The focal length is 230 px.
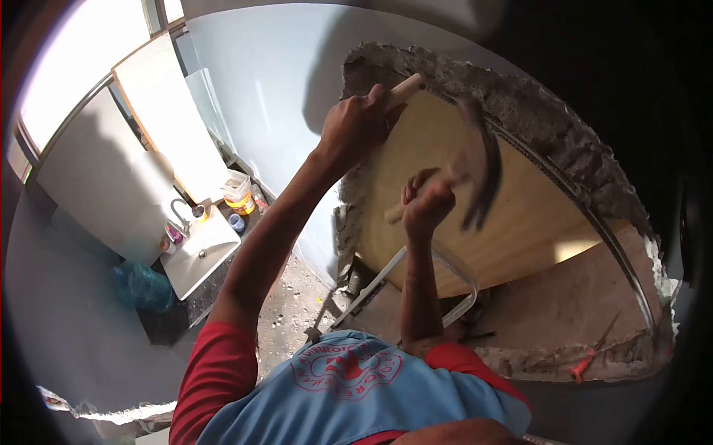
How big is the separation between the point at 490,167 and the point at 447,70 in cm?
16.8

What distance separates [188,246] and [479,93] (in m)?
1.557

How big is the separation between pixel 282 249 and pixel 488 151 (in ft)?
0.881

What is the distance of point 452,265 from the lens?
0.539 m

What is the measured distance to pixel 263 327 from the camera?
5.755 feet

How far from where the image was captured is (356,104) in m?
0.252

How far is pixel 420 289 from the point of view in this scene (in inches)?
14.67

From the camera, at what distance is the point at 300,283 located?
6.578ft

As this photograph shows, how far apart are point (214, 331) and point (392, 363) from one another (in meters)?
0.255

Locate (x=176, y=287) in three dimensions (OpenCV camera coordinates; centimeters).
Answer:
(-98.9, 33.2, 100.7)

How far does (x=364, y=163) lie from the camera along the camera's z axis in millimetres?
589

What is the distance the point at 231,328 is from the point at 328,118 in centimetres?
29.8

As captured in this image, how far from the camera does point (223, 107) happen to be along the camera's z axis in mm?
843

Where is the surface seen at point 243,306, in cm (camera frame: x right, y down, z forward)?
(-14.4, 10.5, 27.6)

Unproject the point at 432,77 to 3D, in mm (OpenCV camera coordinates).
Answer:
(125, -228, 269)

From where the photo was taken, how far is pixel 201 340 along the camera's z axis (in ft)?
0.695

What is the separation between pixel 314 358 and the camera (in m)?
0.331
